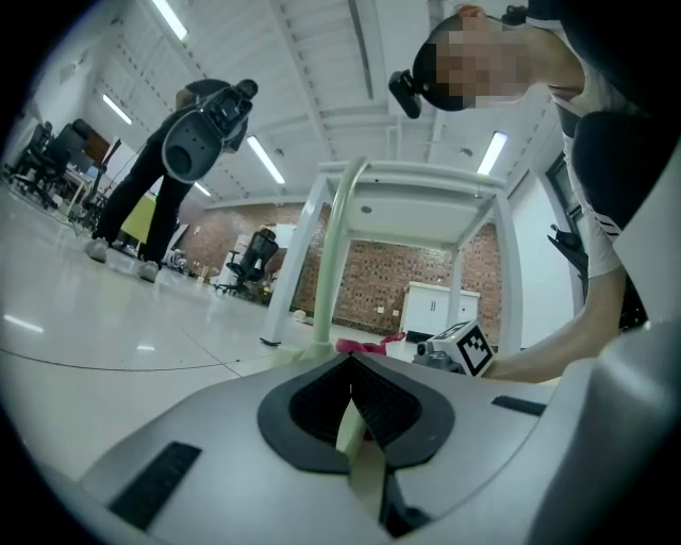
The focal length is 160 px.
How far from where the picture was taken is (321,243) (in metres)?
3.124

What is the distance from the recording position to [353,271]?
2808mm

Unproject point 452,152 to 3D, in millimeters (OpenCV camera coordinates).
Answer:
(1733, -1970, 1986)

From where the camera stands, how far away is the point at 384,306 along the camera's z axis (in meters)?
2.523

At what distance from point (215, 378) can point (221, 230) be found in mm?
5363

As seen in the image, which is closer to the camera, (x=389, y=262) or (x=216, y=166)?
(x=389, y=262)

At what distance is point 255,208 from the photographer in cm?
395.3

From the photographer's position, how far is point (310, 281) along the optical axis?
9.525 ft

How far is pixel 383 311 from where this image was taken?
249.8cm

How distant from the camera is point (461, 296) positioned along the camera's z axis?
1923 millimetres

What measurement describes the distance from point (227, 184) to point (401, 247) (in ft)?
17.507

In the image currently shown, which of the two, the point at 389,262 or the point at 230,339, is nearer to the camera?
the point at 230,339

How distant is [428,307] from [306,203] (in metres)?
1.986

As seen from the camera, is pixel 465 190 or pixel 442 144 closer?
pixel 465 190

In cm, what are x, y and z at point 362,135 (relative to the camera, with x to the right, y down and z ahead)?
(25.8, -228.1, 219.3)

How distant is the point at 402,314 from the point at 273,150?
400.6cm

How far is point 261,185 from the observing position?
12.595 feet
